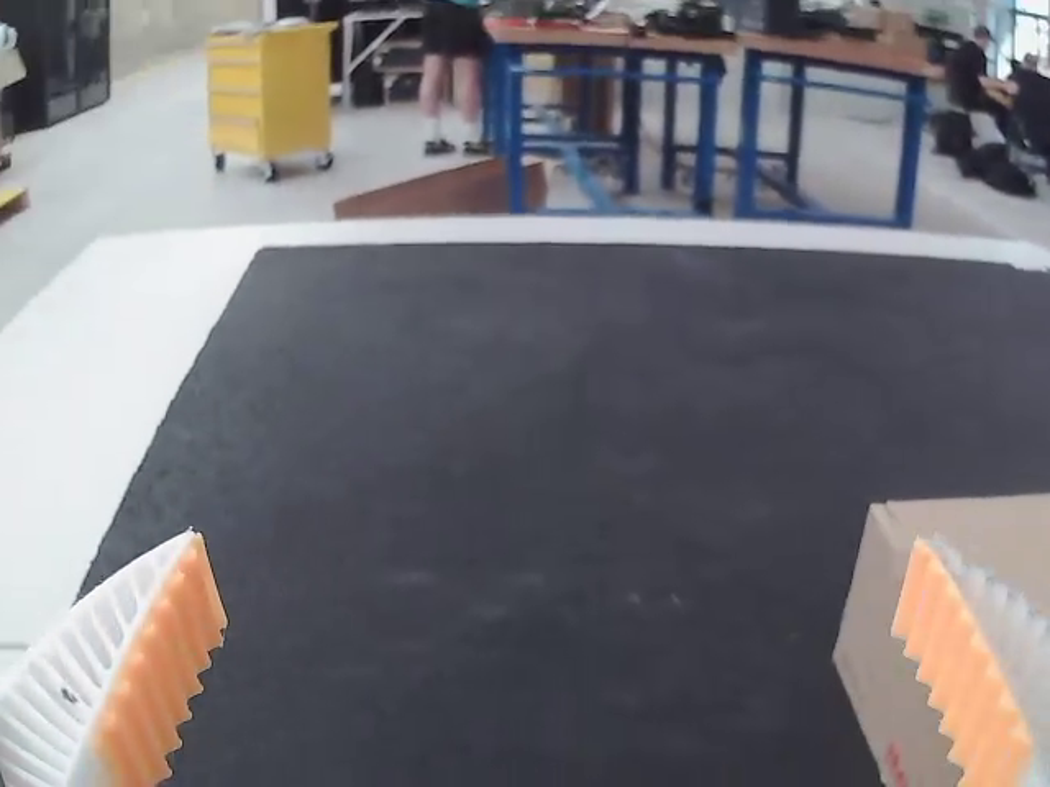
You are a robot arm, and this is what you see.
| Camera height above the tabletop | 27.9 centimetres |
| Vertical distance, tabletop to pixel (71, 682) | 20.6 centimetres |
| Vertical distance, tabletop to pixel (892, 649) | 5.2 centimetres |
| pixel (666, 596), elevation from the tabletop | 0.0 centimetres |
